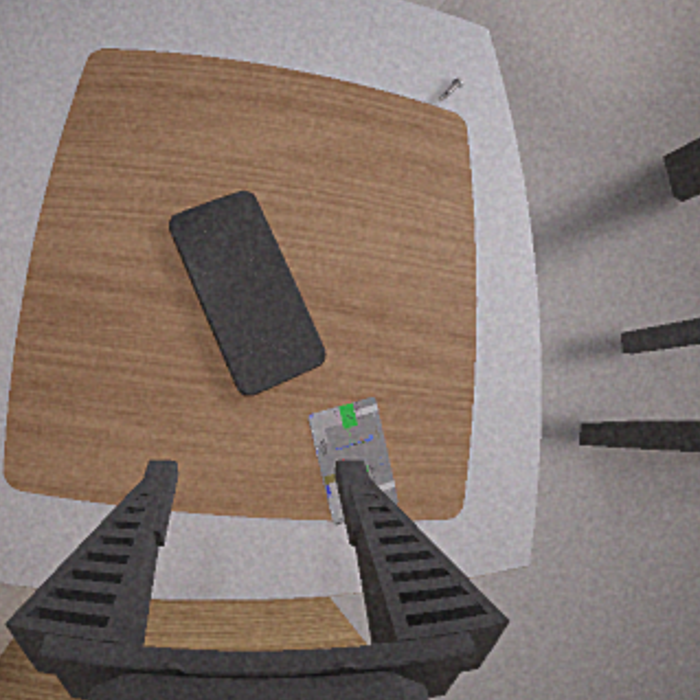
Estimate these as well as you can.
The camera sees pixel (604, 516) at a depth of one thousand four hundred millimetres.
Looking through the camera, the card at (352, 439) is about three hundred forty-one millimetres away.
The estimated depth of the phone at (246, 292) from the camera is three hundred twenty millimetres.
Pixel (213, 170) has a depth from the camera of three hundred thirty millimetres.
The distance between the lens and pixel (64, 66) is two hundred ninety-seven millimetres.
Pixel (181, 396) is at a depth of three hundred four millimetres.
